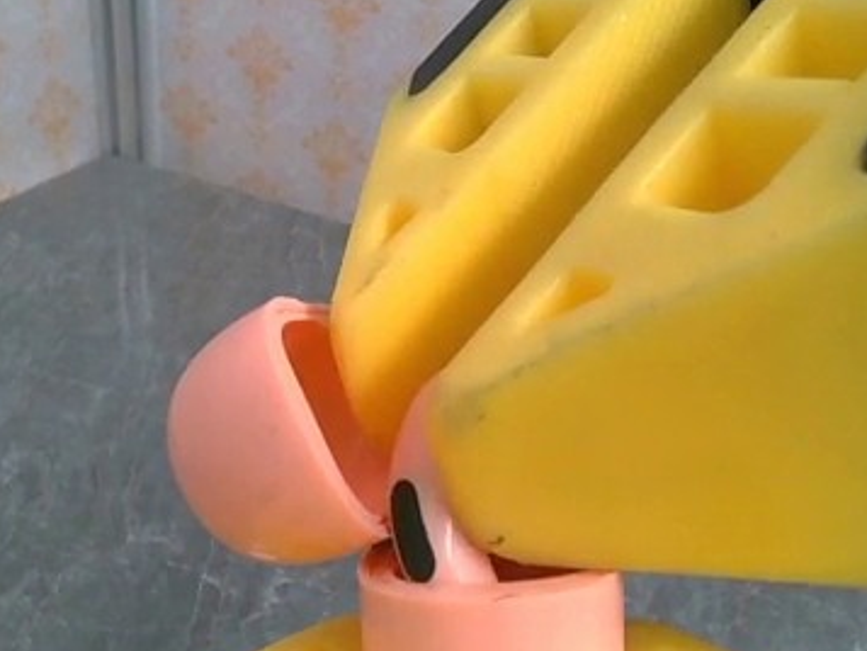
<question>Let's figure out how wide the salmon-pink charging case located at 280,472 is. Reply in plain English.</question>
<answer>That'd be about 15 mm.</answer>
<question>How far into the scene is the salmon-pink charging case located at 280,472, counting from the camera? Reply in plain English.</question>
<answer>I'd say 67 mm.</answer>
